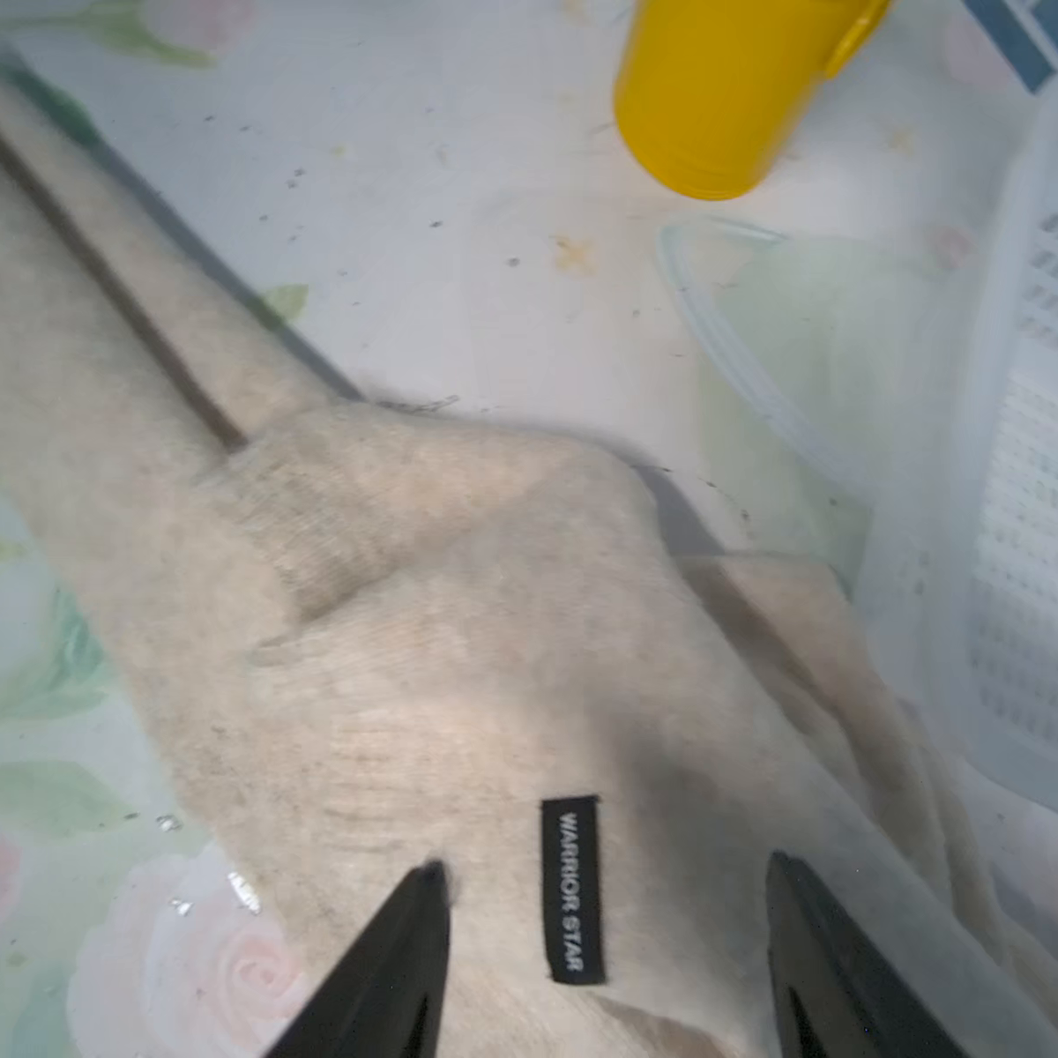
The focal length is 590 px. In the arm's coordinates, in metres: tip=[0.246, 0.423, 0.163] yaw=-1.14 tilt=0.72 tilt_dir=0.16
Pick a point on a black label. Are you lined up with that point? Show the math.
Black label: pixel (572, 887)
Going straight down, the gripper lands at: (535, 807)
Offset right in the image ≈ 0.009 m
Offset up in the image ≈ -0.017 m
Image right, in the arm's axes = (cos(yaw), sin(yaw)) = (cos(-1.14), sin(-1.14)) = (0.418, -0.909)
Image up, in the arm's axes = (-sin(yaw), cos(yaw)) = (0.909, 0.418)
Move = offset right × image right + offset up × image up = 0.009 × (0.418, -0.909) + (-0.017) × (0.909, 0.418) = (-0.012, -0.015) m
Goal = tip + move = (0.246, 0.423) + (-0.012, -0.015) = (0.234, 0.408) m
Length of the move = √((-0.012)² + (-0.015)²) = 0.019 m
Lined up (within 0.02 m)? 0.019 < 0.02, so yes
